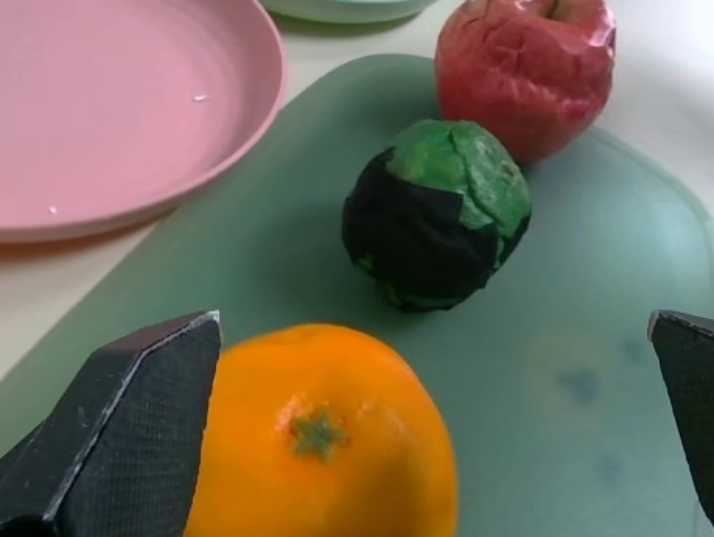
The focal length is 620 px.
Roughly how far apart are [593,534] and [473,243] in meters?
0.095

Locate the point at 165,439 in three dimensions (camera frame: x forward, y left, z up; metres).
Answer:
(0.079, 0.024, -0.022)

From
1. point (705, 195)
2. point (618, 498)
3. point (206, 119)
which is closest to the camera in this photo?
point (618, 498)

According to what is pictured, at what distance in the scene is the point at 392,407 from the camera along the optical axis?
0.434 feet

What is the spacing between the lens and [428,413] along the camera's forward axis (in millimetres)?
137

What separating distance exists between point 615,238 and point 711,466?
0.198m

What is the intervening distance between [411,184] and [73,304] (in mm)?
112

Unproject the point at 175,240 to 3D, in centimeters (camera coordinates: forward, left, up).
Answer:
(21.7, 6.3, 1.0)

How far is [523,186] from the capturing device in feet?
0.638

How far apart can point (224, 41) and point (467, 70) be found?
11.4cm

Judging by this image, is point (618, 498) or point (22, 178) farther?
point (22, 178)

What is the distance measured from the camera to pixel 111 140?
0.239 m

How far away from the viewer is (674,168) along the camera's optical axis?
0.313 meters

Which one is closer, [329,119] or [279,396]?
[279,396]

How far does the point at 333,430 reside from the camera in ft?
0.410

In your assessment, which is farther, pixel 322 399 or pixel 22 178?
pixel 22 178

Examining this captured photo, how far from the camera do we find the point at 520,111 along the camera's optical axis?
0.801 ft

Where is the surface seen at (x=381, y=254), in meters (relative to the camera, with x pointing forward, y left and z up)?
(0.190, -0.008, 0.004)

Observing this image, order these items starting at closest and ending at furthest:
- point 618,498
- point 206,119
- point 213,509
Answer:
1. point 213,509
2. point 618,498
3. point 206,119

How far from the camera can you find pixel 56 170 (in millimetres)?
225

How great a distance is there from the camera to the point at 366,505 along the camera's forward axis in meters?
0.119

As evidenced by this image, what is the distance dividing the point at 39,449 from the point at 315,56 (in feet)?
0.896

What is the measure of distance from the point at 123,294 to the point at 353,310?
0.075 meters
